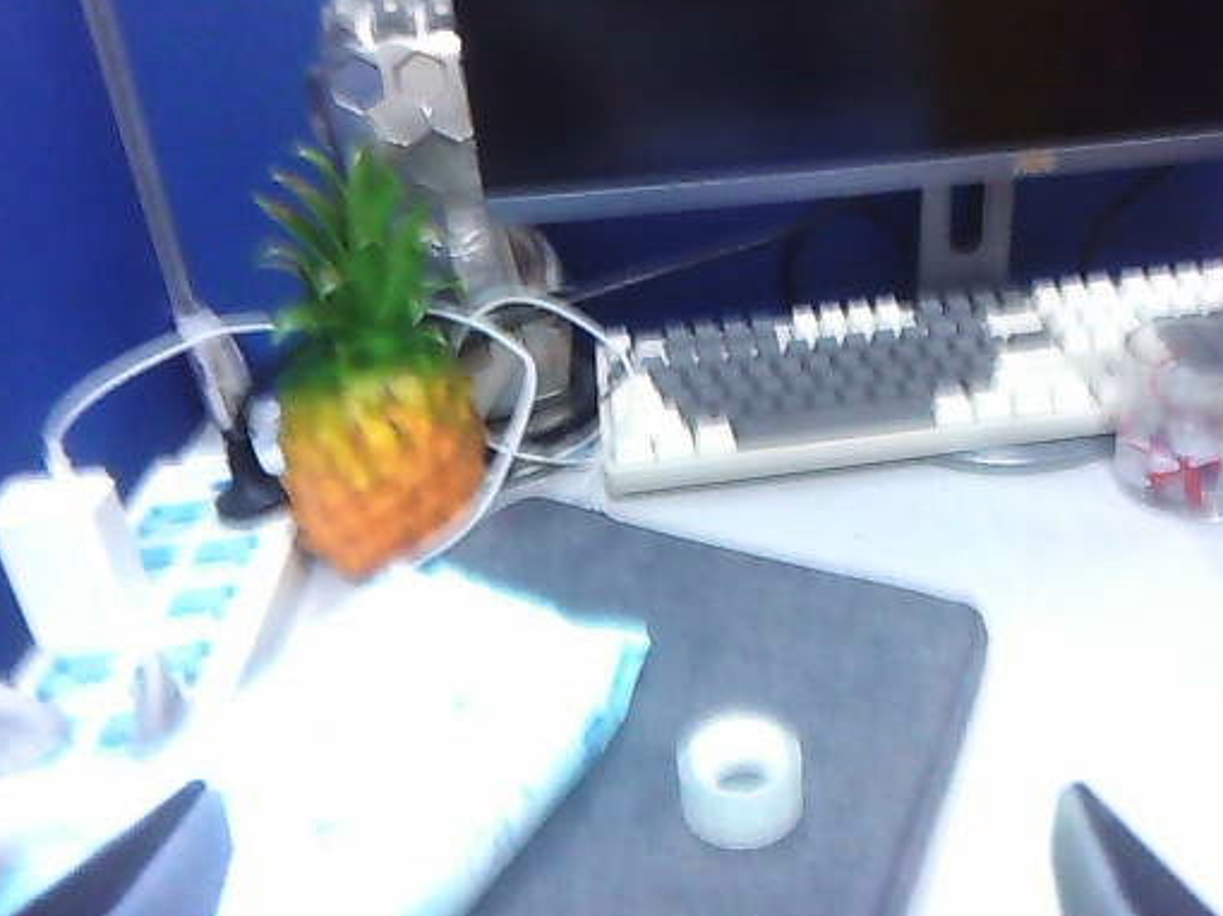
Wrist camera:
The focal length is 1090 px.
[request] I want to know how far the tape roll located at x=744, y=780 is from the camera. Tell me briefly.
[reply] From the viewpoint of this photo, the tape roll located at x=744, y=780 is 40.1 centimeters away.
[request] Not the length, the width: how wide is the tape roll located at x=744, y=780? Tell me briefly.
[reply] The tape roll located at x=744, y=780 has a width of 4.4 centimeters.
